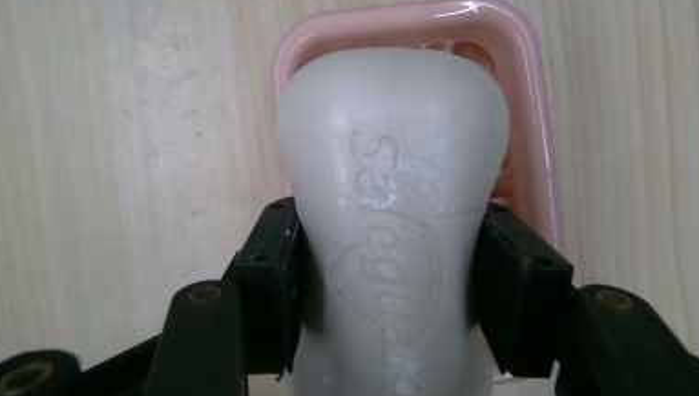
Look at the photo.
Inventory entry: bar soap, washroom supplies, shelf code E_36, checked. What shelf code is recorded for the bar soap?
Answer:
The recorded shelf code is E_36.
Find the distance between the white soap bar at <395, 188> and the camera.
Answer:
6.5 centimetres
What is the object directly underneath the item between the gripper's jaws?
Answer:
It is a pink soap dish.
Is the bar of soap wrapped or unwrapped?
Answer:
The bar of soap is unwrapped.
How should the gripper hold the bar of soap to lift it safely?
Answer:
Hold it firmly but gently by its narrower middle, so that it doesn't slip or get dented.
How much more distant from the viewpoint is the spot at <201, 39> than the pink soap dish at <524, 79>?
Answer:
2.8 centimetres
